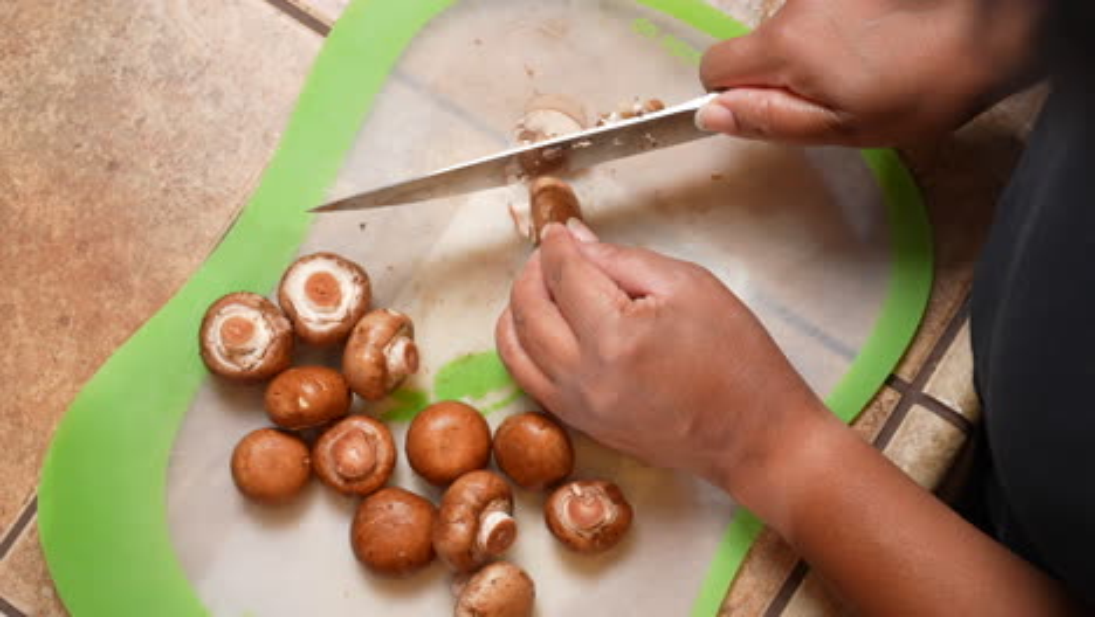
**How far is the knife located at x=539, y=155 from where the picture was taken? Round it.**
26 in.

**How far off is the mushroom located at x=473, y=522 from whoever took this picture? Round it.**
24 in.

**Work out whether the spot at x=1070, y=473 or the spot at x=562, y=40 is the more distant one.**
The spot at x=562, y=40.

**Range to the spot at x=808, y=414? Round it.**
25 in.

